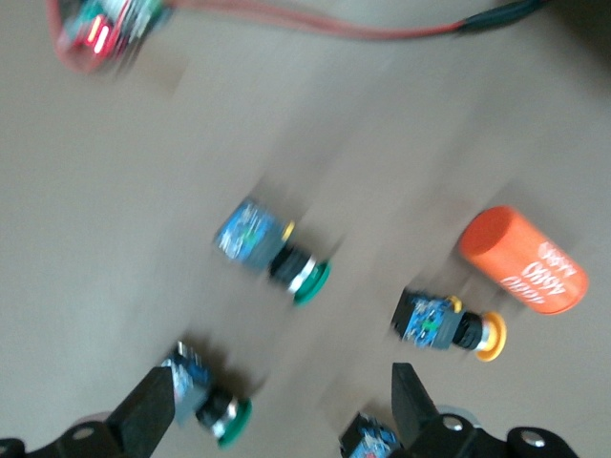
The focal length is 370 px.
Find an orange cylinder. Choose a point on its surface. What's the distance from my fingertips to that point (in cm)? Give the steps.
Where the fingertips would meet: pixel (285, 373), depth: about 16.4 cm
Orange cylinder: pixel (501, 243), depth: about 24.7 cm
Ahead = object depth - fingertip depth = 24.7 - 16.4 = 8.3 cm
Right of the fingertips: about 14.0 cm
Down from the fingertips: about -5.5 cm
Distance = sqrt(ahead^2 + right^2 + down^2) = sqrt(8.3^2 + 14.0^2 + (-5.5)^2) = 17.2 cm
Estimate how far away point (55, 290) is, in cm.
26.4
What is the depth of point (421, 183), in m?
0.274
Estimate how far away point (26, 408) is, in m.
0.282
